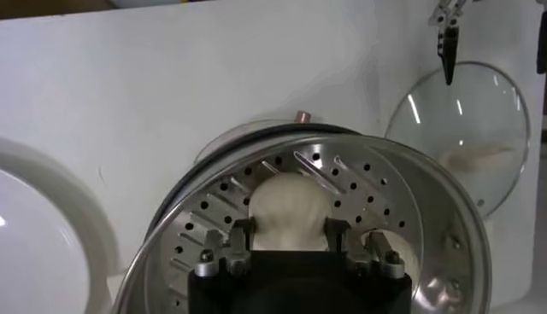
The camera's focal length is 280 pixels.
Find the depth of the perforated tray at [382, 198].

28.4 centimetres

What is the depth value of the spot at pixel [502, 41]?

45.7 centimetres

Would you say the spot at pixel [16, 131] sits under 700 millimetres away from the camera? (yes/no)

Yes

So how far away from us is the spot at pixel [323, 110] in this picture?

40.9 centimetres

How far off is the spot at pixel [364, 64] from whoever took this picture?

41.1 centimetres

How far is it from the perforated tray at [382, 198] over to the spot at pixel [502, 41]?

39.0 centimetres

